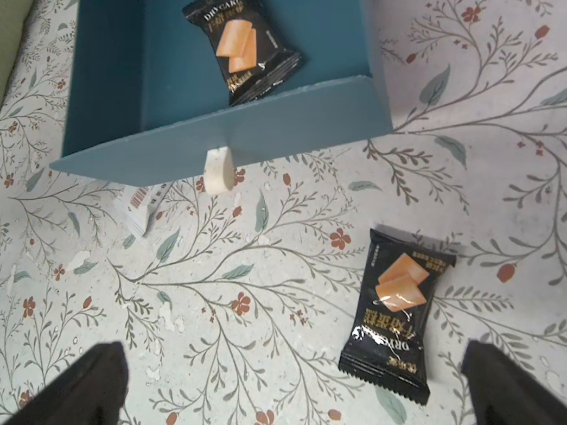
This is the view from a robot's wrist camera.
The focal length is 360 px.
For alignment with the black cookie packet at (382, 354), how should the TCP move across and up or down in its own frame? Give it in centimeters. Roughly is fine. 5 centimeters right and 10 centimeters down
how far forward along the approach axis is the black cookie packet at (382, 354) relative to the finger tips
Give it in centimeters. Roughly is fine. approximately 8 centimeters
